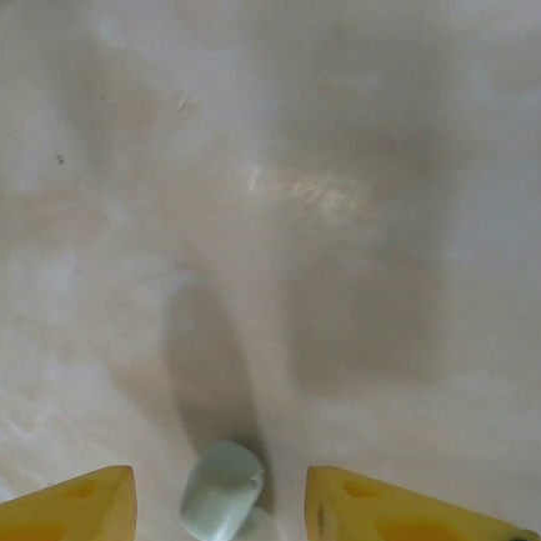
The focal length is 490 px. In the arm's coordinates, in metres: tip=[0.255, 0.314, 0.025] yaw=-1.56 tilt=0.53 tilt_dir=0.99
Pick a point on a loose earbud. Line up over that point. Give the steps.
Loose earbud: at (220, 491)
Going straight down, the gripper lands at: (244, 464)
Gap right in the image ≈ -0.004 m
Gap up in the image ≈ -0.005 m
Image right, in the arm's axes = (cos(yaw), sin(yaw)) = (cos(-1.56), sin(-1.56)) = (0.011, -1.000)
Image up, in the arm's axes = (-sin(yaw), cos(yaw)) = (1.000, 0.011)
Move = gap right × image right + gap up × image up = -0.004 × (0.011, -1.000) + (-0.005) × (1.000, 0.011) = (-0.005, 0.004) m
Goal = tip + move = (0.255, 0.314) + (-0.005, 0.004) = (0.250, 0.318) m
Distance to move = √((-0.005)² + 0.004²) = 0.006 m
Lined up to begin with (within 0.02 m)? 0.006 < 0.02, so yes
